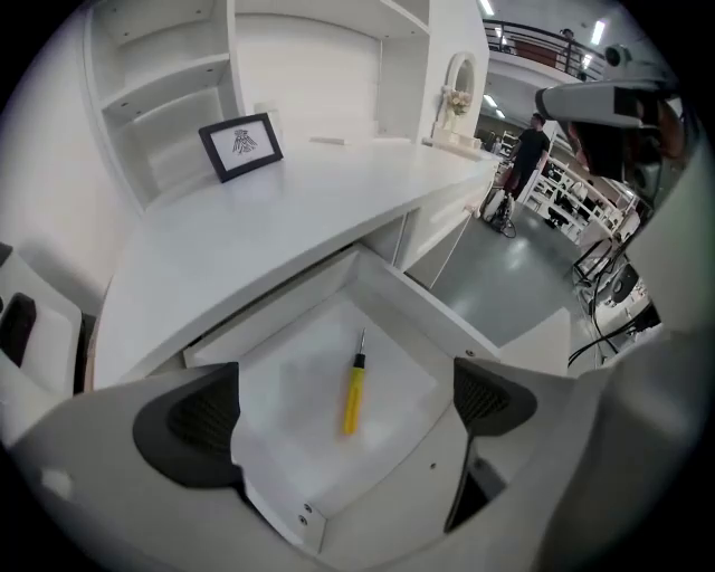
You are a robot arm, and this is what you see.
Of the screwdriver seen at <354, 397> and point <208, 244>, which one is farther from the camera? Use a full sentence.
Of the two, point <208, 244> and the screwdriver seen at <354, 397>, the farther is the screwdriver seen at <354, 397>.
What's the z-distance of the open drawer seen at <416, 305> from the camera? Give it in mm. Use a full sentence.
Looking through the camera, the open drawer seen at <416, 305> is about 265 millimeters away.
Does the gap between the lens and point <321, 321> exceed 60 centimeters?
No.
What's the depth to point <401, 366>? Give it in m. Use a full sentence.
From the viewpoint of this photo, point <401, 366> is 0.250 meters away.
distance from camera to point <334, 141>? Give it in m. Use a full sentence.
Seen from the camera, point <334, 141> lies at a depth of 0.450 meters.
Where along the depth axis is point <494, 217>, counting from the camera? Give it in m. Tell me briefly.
Point <494, 217> sits 1.758 meters from the camera.
